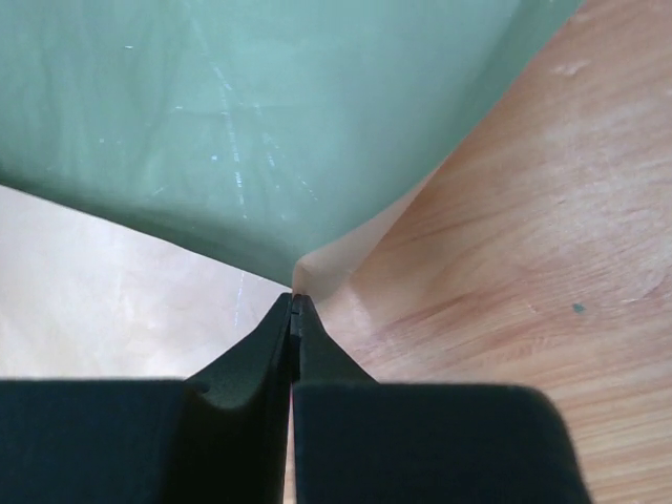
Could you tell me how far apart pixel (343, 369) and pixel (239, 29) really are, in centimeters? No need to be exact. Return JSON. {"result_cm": 14}
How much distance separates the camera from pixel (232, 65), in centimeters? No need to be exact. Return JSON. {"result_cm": 17}
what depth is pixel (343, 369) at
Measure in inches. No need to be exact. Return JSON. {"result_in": 3}
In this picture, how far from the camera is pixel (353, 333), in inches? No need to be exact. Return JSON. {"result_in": 7}
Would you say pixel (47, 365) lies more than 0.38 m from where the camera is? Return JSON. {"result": false}
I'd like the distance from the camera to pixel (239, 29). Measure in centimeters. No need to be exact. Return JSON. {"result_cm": 17}
